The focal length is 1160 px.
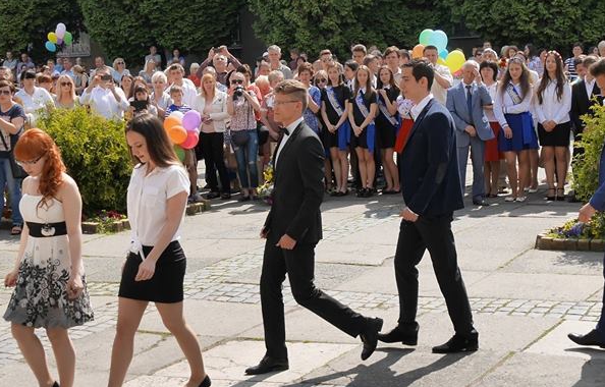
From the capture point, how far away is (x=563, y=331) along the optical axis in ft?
26.6

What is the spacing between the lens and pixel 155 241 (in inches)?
262

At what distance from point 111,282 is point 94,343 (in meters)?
2.41

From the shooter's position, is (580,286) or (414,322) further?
(580,286)

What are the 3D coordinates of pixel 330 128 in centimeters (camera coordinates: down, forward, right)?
(-87, 1559, 37)

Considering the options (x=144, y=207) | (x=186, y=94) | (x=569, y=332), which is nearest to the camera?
(x=144, y=207)

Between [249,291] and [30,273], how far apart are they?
12.0 feet

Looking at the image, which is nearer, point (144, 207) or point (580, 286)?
point (144, 207)

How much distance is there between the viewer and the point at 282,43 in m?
29.7

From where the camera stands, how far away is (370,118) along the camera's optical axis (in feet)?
50.1

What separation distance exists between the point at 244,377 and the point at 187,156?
897 centimetres

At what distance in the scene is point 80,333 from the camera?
346 inches

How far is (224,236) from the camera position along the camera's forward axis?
1311 centimetres

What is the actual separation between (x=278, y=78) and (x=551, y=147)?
13.0 ft

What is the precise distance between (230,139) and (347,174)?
1.71m

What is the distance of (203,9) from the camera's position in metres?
31.5

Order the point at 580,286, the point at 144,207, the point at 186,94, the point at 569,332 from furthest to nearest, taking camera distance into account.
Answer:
the point at 186,94 → the point at 580,286 → the point at 569,332 → the point at 144,207

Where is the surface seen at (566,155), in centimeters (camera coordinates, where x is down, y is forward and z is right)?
(-48, 1456, 328)

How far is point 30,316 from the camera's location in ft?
21.3

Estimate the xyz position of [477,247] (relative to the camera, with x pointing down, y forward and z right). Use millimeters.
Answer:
(538, 11553, 1724)

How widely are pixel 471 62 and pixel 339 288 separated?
5402 mm

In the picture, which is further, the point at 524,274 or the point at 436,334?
the point at 524,274

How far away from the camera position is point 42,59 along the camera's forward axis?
3614cm
